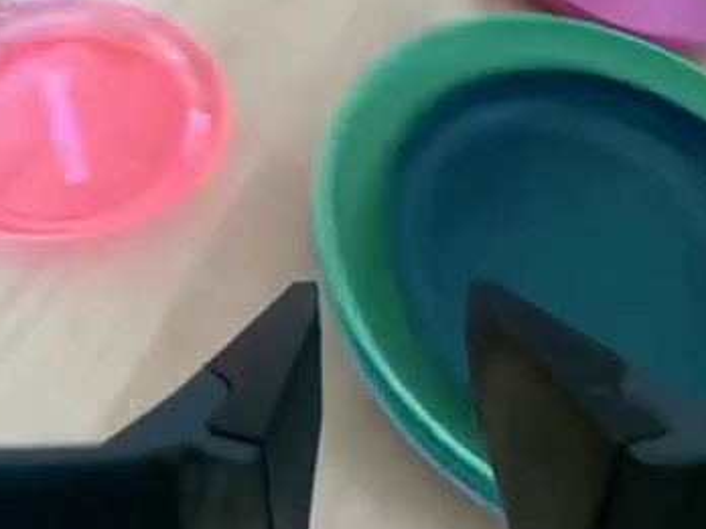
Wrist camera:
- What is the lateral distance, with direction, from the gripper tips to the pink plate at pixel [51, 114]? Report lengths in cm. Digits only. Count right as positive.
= -14.4
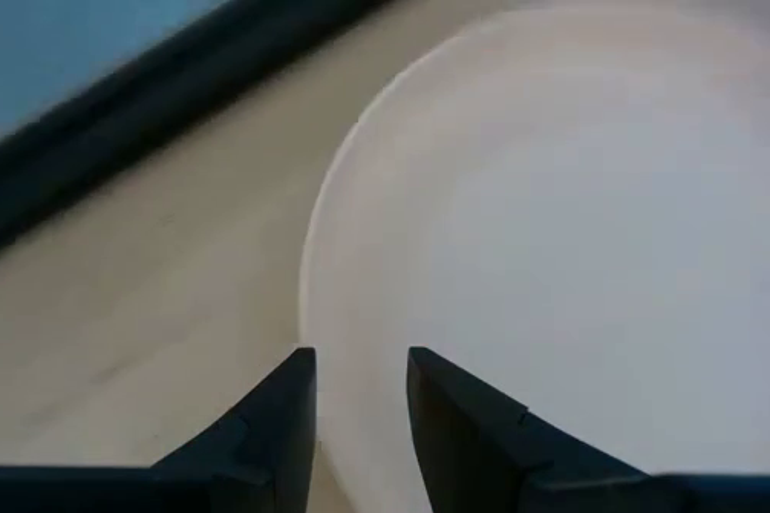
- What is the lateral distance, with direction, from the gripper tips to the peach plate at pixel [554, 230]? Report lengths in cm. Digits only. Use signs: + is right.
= 6.5
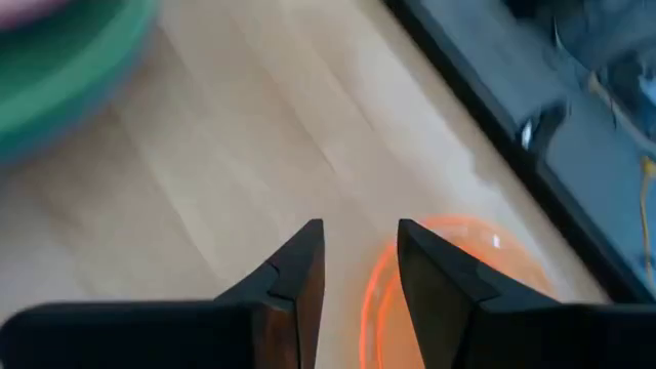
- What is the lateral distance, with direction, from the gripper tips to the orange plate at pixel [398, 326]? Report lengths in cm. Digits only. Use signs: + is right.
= 3.0
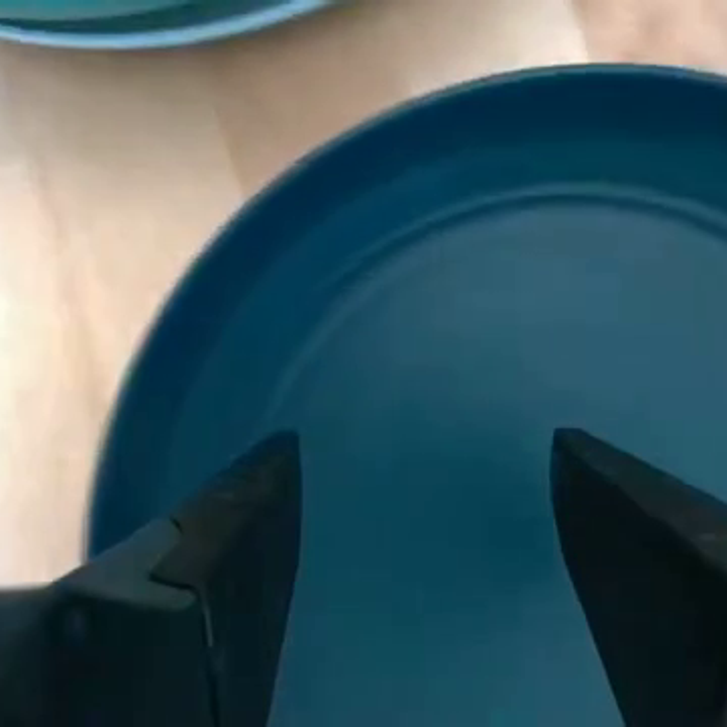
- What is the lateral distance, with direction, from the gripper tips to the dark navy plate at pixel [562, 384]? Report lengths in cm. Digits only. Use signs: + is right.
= 3.3
